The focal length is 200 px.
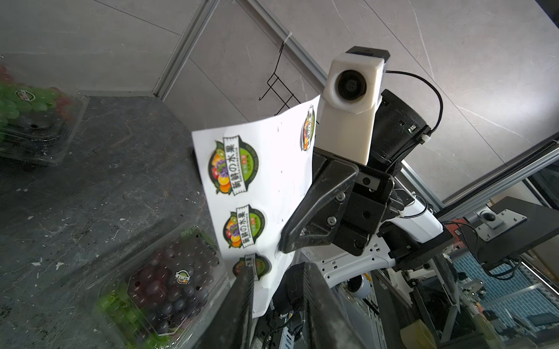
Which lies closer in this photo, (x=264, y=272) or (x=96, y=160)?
(x=264, y=272)

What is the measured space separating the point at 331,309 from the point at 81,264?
44.7 cm

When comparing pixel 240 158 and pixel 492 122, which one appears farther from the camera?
pixel 492 122

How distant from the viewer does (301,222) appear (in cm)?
11.2

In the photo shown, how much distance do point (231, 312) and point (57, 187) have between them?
0.501 m

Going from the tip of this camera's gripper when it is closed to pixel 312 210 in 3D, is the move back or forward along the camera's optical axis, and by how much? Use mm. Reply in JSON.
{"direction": "forward", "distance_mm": 24}

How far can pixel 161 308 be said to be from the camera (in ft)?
1.023

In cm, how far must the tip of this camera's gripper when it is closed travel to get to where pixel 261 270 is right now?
1.1

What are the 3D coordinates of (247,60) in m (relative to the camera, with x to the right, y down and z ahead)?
(-0.115, -0.358, 0.704)

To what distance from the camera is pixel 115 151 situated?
1.608 ft

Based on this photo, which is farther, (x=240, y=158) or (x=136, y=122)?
(x=136, y=122)

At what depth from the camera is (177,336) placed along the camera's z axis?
0.310 meters

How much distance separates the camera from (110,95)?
0.595m

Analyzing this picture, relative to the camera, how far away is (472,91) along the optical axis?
0.562 m

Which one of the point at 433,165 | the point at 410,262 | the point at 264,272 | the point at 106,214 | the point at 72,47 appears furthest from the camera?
the point at 433,165

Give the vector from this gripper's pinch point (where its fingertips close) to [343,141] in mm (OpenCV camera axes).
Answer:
(52, -70, 65)

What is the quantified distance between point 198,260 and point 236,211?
0.367 m

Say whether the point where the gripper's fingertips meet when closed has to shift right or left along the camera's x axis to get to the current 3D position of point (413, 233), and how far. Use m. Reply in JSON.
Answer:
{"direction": "right", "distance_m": 0.261}

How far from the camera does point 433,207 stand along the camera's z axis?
64.2 centimetres

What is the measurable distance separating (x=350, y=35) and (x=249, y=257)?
701mm

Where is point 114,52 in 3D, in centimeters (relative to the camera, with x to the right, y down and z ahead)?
(-46.8, -30.4, 55.3)

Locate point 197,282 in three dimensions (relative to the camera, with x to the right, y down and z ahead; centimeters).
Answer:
(-14.8, 19.7, 35.5)

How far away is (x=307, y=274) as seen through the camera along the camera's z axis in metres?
0.087

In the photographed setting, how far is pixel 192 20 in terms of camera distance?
0.680 meters

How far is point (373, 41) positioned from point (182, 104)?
0.728 metres

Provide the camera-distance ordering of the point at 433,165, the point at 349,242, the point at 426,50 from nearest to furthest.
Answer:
the point at 349,242, the point at 426,50, the point at 433,165

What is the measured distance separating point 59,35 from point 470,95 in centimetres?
105.6
